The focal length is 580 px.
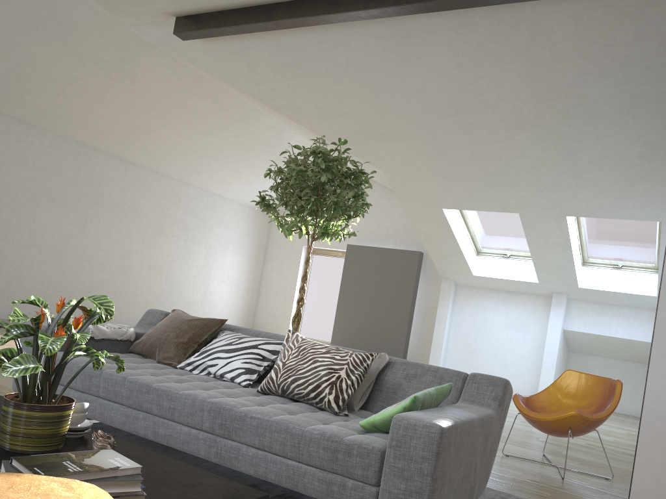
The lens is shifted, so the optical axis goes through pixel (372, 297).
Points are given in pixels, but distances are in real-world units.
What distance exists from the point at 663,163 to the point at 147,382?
528 centimetres

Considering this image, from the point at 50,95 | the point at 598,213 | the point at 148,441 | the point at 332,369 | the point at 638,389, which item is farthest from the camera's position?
the point at 638,389

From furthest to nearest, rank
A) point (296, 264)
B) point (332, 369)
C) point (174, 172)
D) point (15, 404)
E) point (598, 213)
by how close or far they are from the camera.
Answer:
point (296, 264) → point (174, 172) → point (598, 213) → point (332, 369) → point (15, 404)

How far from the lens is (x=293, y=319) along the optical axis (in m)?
3.89

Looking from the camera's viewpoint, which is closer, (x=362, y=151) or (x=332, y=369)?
(x=332, y=369)

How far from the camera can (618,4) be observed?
4420 mm

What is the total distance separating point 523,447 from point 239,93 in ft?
18.3

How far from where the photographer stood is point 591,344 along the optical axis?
9164 mm

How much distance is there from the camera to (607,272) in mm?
8410

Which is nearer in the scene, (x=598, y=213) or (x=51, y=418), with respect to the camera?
(x=51, y=418)

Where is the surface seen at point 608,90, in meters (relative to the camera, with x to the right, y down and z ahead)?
(2.11, -1.85, 5.17)

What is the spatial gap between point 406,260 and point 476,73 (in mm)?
5653

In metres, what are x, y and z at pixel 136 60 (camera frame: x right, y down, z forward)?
(-2.94, -2.95, 7.17)

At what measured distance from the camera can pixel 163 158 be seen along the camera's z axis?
31.7 ft

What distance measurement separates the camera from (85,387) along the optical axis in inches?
115

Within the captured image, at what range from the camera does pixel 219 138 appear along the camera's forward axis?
30.7 feet

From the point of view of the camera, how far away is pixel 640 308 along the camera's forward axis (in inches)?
335

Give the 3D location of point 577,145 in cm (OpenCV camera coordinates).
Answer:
(210, -156, 592)

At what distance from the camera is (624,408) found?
924 centimetres

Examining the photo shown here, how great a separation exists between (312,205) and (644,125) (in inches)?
141

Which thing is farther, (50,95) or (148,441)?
(50,95)

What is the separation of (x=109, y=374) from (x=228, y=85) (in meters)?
5.07

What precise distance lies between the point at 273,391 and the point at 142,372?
2.28 ft
